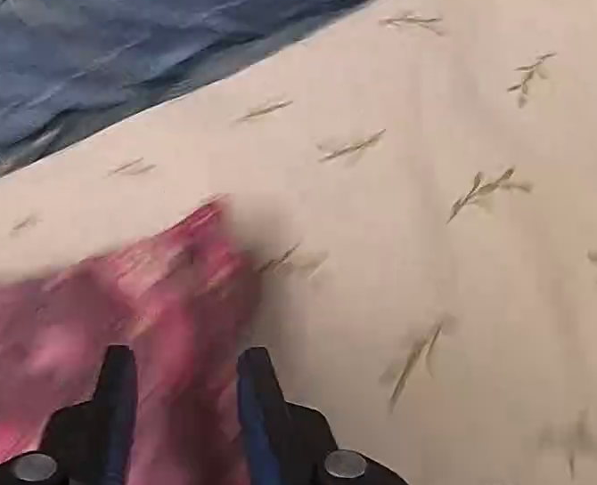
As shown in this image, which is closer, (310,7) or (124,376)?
(124,376)

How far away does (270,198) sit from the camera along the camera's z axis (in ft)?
0.602

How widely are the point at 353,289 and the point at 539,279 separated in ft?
0.175

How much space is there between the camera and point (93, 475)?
0.258 ft

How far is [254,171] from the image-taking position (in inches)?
7.56

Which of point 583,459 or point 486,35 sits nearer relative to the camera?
point 583,459

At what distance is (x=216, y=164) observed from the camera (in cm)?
20.2

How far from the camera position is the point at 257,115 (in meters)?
0.204

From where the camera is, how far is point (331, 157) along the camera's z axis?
0.592 feet

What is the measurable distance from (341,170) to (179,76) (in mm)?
143

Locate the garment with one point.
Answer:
(23, 349)

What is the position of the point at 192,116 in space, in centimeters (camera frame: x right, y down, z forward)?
(-4.3, -5.3, 22.1)

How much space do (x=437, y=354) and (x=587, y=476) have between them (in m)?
0.052

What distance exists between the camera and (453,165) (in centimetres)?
16.0

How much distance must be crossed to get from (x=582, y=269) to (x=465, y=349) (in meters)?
0.037

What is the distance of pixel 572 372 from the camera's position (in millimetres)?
121

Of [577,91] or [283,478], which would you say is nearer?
[283,478]

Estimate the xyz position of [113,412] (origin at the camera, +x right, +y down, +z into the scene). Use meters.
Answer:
(-0.033, 0.032, 0.095)
